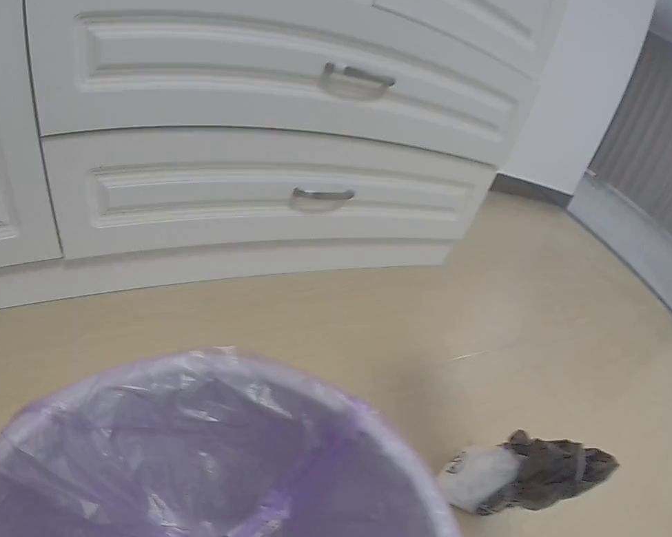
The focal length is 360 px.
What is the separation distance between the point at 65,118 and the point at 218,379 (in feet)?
1.25

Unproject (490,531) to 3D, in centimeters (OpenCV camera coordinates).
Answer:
(22.2, 31.5, 37.8)

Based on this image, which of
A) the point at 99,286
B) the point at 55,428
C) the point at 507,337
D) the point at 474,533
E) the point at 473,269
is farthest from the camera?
the point at 473,269

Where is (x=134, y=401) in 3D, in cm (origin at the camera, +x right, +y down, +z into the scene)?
(-9.2, 6.0, 13.9)

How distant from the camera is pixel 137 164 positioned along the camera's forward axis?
0.41m

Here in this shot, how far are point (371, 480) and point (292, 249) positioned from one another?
51.3 centimetres

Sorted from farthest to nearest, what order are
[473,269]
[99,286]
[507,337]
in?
[473,269], [507,337], [99,286]

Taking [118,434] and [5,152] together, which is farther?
[5,152]

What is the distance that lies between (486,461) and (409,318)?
1.076 feet

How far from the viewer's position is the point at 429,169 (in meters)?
0.67

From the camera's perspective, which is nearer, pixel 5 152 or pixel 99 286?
pixel 5 152

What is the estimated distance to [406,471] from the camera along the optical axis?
15.7cm

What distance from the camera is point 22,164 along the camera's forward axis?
32.5 cm

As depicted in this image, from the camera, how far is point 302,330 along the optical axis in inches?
22.39

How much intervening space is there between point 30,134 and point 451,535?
523 mm

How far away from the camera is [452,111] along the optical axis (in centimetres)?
60.7

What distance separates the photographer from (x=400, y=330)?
25.54 inches

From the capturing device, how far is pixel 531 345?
76.7 centimetres

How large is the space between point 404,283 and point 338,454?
63.3 cm

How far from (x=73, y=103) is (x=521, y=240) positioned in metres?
1.40

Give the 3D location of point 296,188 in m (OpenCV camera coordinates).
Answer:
(-0.058, -0.125, 0.563)

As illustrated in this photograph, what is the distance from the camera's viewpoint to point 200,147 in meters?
0.45

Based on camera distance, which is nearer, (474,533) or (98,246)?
(474,533)
